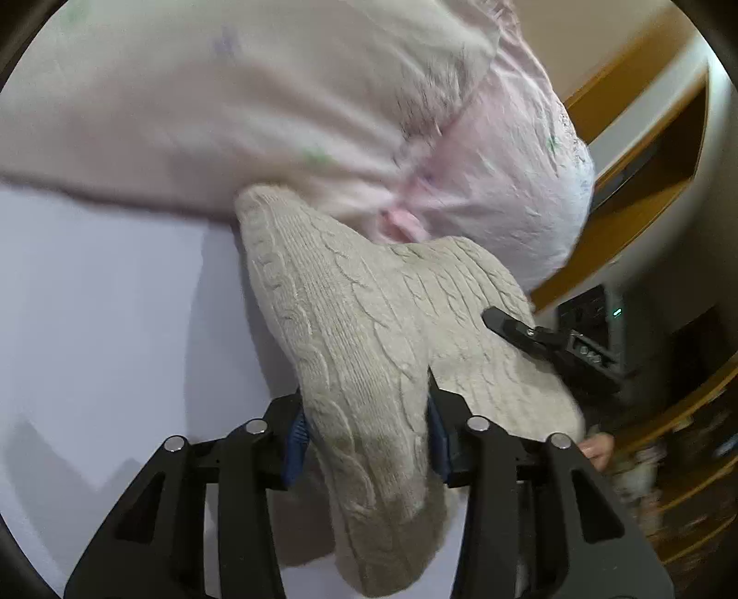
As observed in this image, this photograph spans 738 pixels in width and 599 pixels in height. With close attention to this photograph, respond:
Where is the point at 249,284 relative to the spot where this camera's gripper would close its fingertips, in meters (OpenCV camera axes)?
(-0.086, -0.049, 0.065)

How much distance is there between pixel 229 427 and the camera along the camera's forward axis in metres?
0.133

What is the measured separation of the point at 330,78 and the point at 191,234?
154 millimetres

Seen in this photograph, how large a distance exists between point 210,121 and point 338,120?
0.100 metres

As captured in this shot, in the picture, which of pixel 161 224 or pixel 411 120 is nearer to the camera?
pixel 161 224

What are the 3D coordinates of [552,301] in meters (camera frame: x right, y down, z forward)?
(1.246, -0.009, 1.639)

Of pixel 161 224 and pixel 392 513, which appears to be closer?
pixel 392 513

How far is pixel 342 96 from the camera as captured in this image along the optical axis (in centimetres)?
17.6

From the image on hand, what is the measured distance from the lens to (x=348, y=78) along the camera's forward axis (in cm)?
16.5

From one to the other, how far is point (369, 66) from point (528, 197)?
0.947 ft

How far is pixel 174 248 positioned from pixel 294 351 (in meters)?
0.135

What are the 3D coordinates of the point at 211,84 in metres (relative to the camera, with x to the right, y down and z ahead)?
(-0.100, -0.139, 0.120)

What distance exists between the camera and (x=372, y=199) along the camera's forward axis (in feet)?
0.876

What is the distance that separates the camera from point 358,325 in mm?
106

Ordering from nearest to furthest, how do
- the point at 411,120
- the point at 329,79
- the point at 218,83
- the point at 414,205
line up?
the point at 218,83 < the point at 329,79 < the point at 411,120 < the point at 414,205

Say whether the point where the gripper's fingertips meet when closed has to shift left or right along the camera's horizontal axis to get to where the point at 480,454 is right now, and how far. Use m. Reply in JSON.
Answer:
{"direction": "right", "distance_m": 0.031}

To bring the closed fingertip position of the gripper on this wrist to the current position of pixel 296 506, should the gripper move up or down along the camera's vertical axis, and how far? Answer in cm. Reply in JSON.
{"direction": "down", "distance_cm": 8.1}

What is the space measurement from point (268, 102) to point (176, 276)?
13.3 cm

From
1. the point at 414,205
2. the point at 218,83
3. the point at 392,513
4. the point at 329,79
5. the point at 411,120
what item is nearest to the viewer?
the point at 392,513

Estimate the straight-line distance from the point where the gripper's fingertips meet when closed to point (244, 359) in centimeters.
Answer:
8.3

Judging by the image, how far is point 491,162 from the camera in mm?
306

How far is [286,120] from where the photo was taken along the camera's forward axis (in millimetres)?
170

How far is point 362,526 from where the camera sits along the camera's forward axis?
8.1 centimetres

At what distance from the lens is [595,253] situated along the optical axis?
4.610 feet

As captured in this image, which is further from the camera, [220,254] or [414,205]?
[414,205]

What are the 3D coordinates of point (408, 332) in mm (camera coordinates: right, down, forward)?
(16, 12, 112)

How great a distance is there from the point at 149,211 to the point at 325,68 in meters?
0.167
